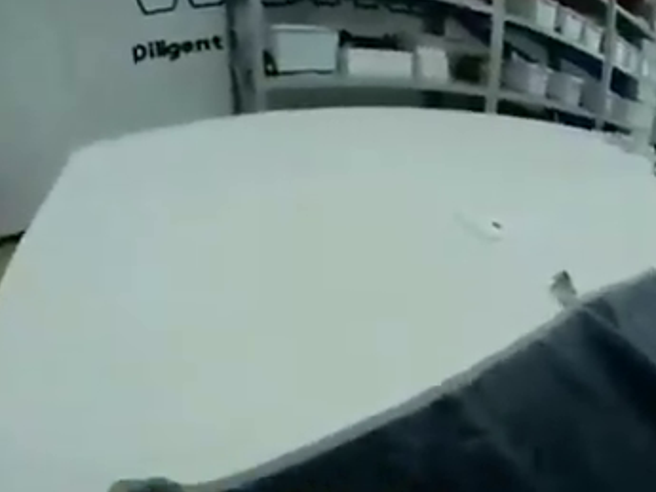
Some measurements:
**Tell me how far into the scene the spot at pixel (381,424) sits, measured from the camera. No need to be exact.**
Around 19 cm.

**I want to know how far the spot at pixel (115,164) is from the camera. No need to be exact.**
About 56 cm from the camera.

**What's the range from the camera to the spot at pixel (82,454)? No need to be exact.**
It's about 15 cm away.

